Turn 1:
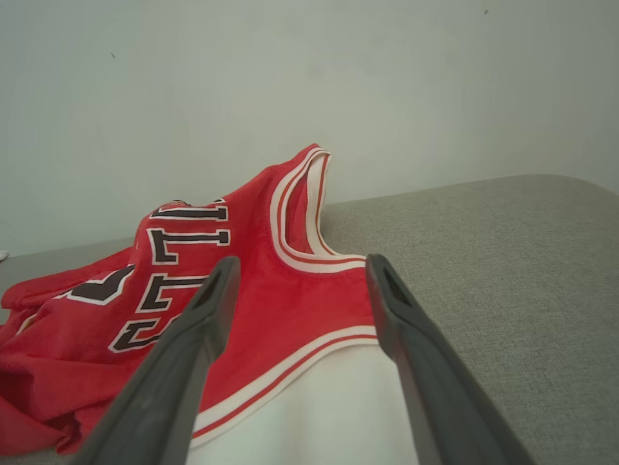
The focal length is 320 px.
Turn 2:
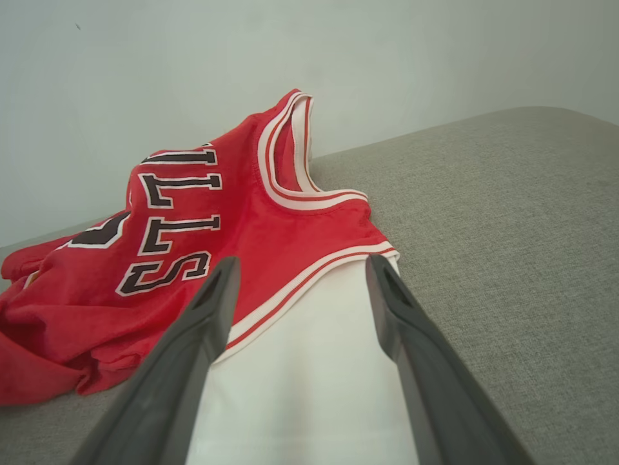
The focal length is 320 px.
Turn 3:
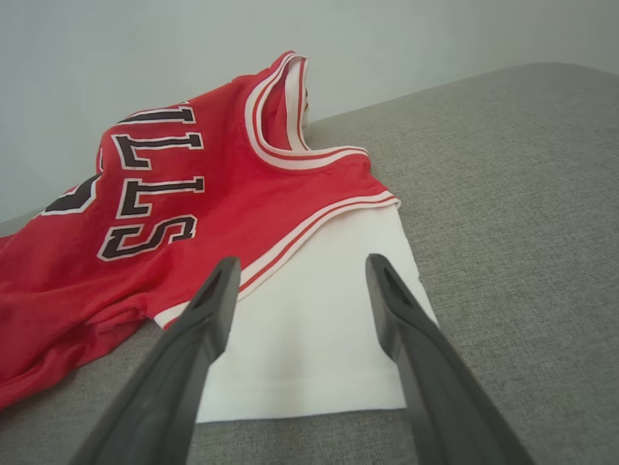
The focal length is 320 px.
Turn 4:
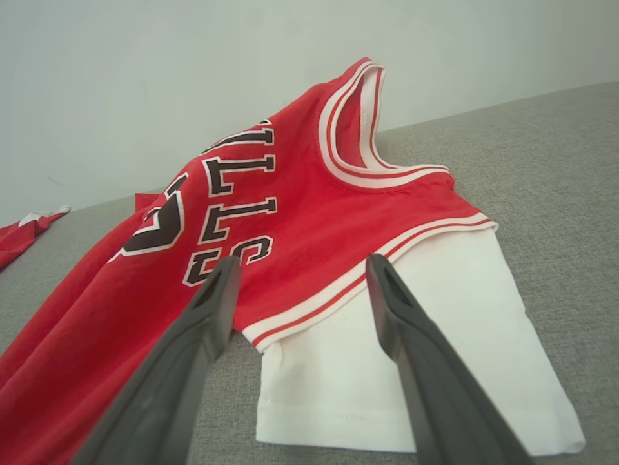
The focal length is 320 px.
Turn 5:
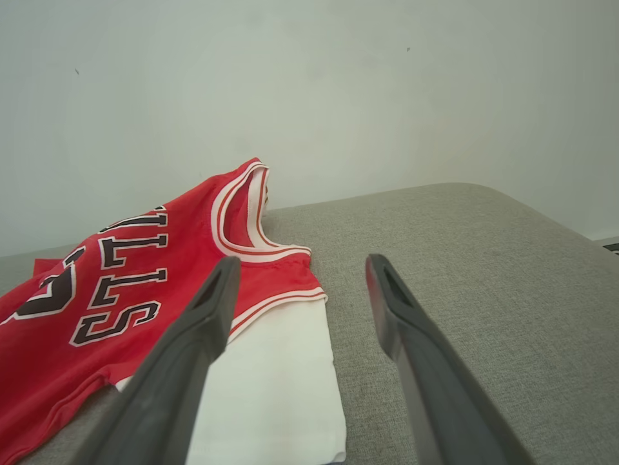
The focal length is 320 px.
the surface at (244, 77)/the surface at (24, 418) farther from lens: The surface at (244, 77).
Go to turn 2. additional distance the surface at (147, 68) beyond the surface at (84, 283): 288 mm.
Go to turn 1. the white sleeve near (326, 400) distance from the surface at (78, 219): 638 mm.
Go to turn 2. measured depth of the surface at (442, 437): 58 mm.
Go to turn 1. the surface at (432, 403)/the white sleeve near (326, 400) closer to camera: The surface at (432, 403).
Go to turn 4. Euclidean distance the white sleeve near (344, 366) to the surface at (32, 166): 787 mm.
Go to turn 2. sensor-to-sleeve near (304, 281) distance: 200 mm.
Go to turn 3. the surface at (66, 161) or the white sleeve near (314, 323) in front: The white sleeve near (314, 323).
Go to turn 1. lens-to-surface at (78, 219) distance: 607 mm.
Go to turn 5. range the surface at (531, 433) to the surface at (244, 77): 568 mm.
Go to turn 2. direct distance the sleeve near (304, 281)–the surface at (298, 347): 40 mm.
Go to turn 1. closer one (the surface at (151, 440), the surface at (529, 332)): The surface at (151, 440).
